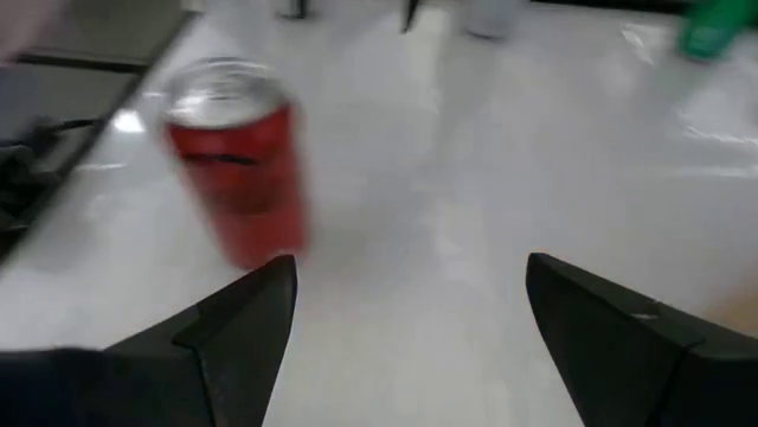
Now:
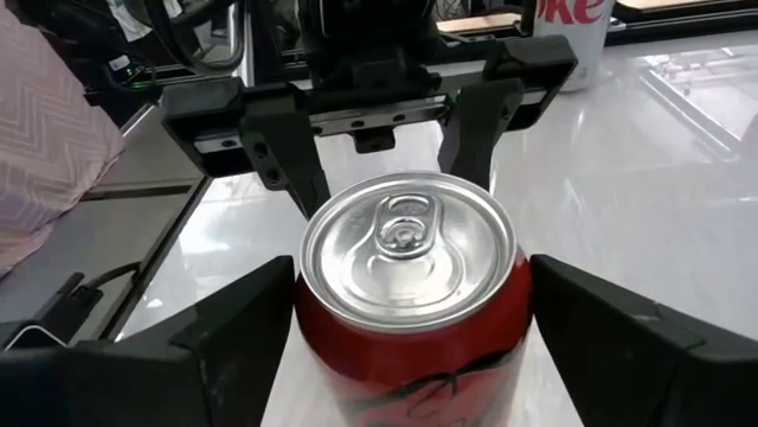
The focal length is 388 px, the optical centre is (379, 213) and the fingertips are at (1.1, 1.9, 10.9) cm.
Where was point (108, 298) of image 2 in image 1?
[69, 141]
